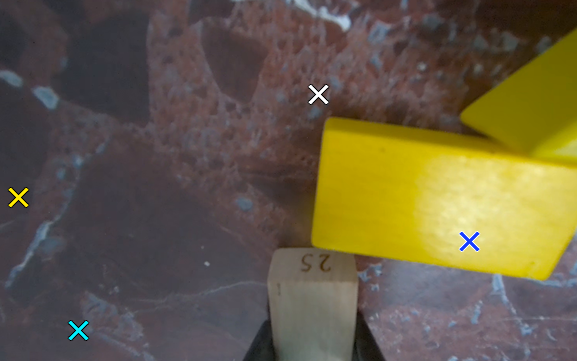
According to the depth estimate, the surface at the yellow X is 0.09 metres from the camera.
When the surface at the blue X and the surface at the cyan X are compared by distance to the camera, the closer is the surface at the blue X.
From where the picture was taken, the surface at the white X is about 0.07 metres away.
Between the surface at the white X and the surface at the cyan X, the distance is 0.13 metres.
